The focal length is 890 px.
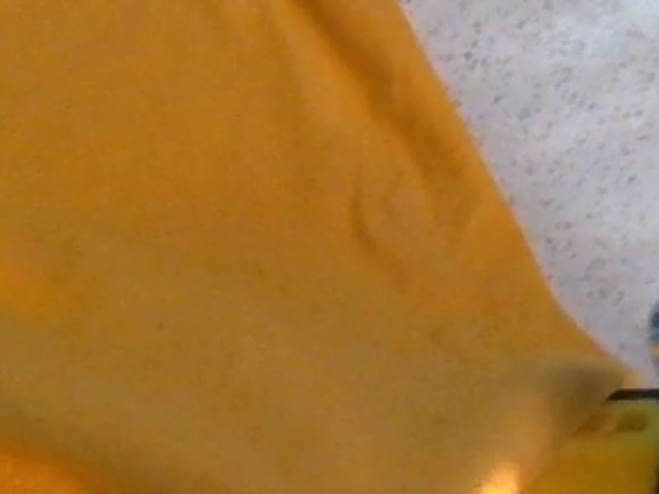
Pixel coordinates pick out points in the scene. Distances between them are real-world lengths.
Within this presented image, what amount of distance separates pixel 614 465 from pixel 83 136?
0.684 ft

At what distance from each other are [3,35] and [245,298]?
12.6cm

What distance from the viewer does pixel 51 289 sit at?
29.3 cm

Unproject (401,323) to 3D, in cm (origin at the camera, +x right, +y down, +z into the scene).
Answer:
(2.6, 2.8, 32.0)

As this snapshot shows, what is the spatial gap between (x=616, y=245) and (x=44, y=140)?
8.88 inches

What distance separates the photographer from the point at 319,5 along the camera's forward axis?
35.3 cm

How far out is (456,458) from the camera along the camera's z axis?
0.259m

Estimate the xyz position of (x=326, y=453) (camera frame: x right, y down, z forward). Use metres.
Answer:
(-0.001, 0.065, 0.277)

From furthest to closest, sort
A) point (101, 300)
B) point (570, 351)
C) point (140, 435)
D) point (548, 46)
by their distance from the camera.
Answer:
point (548, 46) → point (570, 351) → point (101, 300) → point (140, 435)

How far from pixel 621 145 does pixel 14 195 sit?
9.72 inches

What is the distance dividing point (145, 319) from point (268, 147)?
0.270 feet

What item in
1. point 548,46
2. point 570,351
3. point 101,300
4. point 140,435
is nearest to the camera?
point 140,435

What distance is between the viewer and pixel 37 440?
0.856ft

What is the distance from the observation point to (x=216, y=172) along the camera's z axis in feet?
1.072

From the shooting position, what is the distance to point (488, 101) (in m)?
0.374

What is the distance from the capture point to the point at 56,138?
1.036ft

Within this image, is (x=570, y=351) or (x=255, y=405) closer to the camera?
(x=255, y=405)

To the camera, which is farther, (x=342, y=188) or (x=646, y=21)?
(x=646, y=21)

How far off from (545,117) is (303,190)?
0.117 meters

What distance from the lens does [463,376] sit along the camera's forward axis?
0.308 meters

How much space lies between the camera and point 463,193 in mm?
342

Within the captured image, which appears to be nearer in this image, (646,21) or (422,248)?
(422,248)

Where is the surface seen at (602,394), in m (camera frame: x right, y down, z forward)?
(0.078, 0.042, 0.248)
